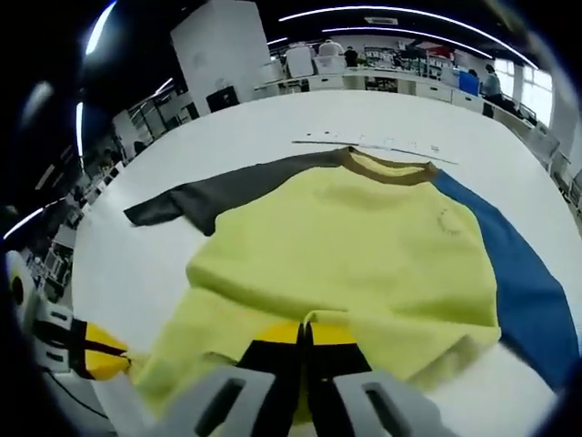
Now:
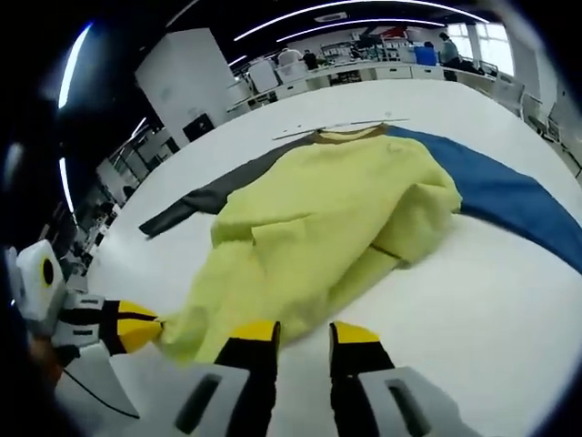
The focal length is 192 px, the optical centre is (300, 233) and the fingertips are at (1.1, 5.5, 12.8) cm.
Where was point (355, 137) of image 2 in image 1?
[393, 175]
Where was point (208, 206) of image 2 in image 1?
[194, 214]
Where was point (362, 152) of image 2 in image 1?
[401, 205]
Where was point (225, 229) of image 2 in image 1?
[204, 276]
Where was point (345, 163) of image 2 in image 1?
[376, 215]
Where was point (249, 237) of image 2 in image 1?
[232, 295]
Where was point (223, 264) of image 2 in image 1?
[198, 317]
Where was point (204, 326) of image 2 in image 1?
[170, 382]
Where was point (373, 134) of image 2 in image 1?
[416, 177]
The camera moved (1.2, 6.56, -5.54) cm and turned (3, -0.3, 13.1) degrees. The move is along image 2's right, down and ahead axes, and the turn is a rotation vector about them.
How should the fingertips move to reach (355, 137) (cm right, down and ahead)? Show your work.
In image 1: (393, 175)
Lens distortion: too large to triangulate
Depth: about 26.5 cm
Right of the camera: about 8.5 cm
Down from the camera: about -15.0 cm
Offset = (right, down, depth) - fingertips = (8.5, -15.0, 26.5) - (1.1, 5.5, 12.8) = (7.4, -20.5, 13.7) cm
Would the fingertips close on that exact spot? no
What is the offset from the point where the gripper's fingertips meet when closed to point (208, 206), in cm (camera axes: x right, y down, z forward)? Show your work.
In image 1: (194, 214)
Lens distortion: too large to triangulate
Depth: about 28.4 cm
Right of the camera: about -14.9 cm
Down from the camera: about -4.5 cm
Offset = (right, down, depth) - fingertips = (-14.9, -4.5, 28.4) - (1.1, 5.5, 12.8) = (-16.0, -10.0, 15.6) cm
Would the fingertips close on that exact spot? no
